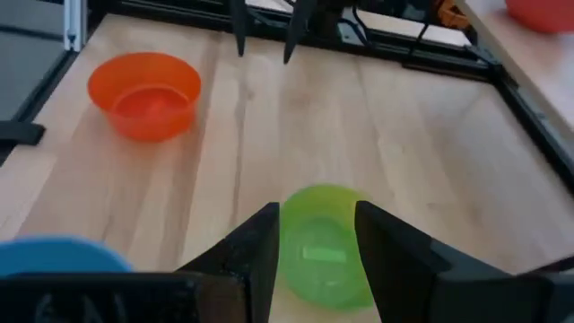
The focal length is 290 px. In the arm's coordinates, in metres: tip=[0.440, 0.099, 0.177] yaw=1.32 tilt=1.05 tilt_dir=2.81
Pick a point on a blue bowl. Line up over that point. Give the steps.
Blue bowl: at (40, 254)
Going straight down, the gripper lands at: (270, 314)
Error right in the image: about -0.156 m
Error up in the image: about 0.016 m
Image right, in the arm's axes = (cos(yaw), sin(yaw)) = (cos(1.32), sin(1.32)) = (0.248, 0.969)
Image up, in the arm's axes = (-sin(yaw), cos(yaw)) = (-0.969, 0.248)
Move = error right * image right + error up * image up = -0.156 * (0.248, 0.969) + 0.016 * (-0.969, 0.248) = (-0.054, -0.147) m
Goal = tip + move = (0.440, 0.099) + (-0.054, -0.147) = (0.386, -0.048) m
Length of the move = sqrt((-0.054)^2 + (-0.147)^2) = 0.157 m
Lined up before moving (within 0.02 m)? 0.157 >= 0.02, so no
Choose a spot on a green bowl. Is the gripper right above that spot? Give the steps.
Green bowl: at (321, 270)
Going straight down, the gripper lands at: (270, 314)
Error right in the image: about 0.048 m
Error up in the image: about 0.040 m
Image right, in the arm's axes = (cos(yaw), sin(yaw)) = (cos(1.32), sin(1.32)) = (0.248, 0.969)
Image up, in the arm's axes = (-sin(yaw), cos(yaw)) = (-0.969, 0.248)
Move = error right * image right + error up * image up = 0.048 * (0.248, 0.969) + 0.040 * (-0.969, 0.248) = (-0.027, 0.056) m
Goal = tip + move = (0.440, 0.099) + (-0.027, 0.056) = (0.413, 0.155) m
Length of the move = sqrt((-0.027)^2 + 0.056^2) = 0.062 m
Lined up (within 0.02 m)? 0.062 >= 0.02, so no
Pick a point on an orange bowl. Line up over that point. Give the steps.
Orange bowl: at (144, 85)
Going straight down, the gripper lands at: (270, 314)
Error right in the image: about -0.171 m
Error up in the image: about 0.248 m
Image right, in the arm's axes = (cos(yaw), sin(yaw)) = (cos(1.32), sin(1.32)) = (0.248, 0.969)
Image up, in the arm's axes = (-sin(yaw), cos(yaw)) = (-0.969, 0.248)
Move = error right * image right + error up * image up = -0.171 * (0.248, 0.969) + 0.248 * (-0.969, 0.248) = (-0.283, -0.104) m
Goal = tip + move = (0.440, 0.099) + (-0.283, -0.104) = (0.157, -0.005) m
Length of the move = sqrt((-0.283)^2 + (-0.104)^2) = 0.302 m
Lined up before moving (within 0.02 m)? 0.302 >= 0.02, so no
